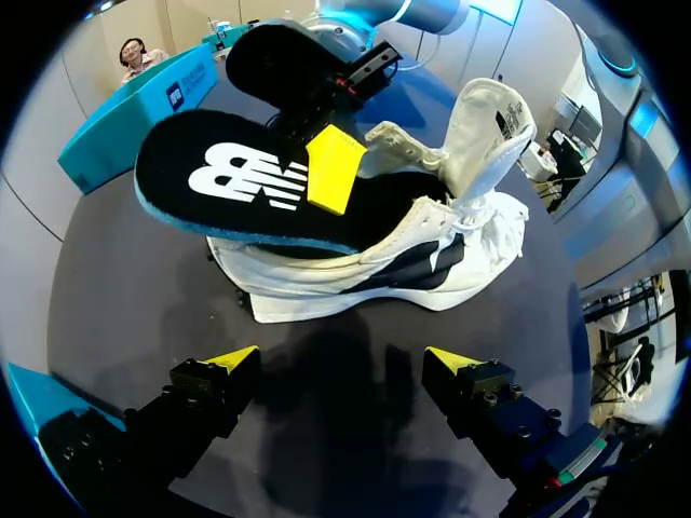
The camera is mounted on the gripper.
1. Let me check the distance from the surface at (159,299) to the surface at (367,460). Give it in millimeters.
Approximately 253 millimeters
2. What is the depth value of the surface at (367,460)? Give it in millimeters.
Approximately 139 millimeters
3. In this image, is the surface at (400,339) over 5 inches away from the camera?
Yes
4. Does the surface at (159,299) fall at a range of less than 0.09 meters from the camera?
No
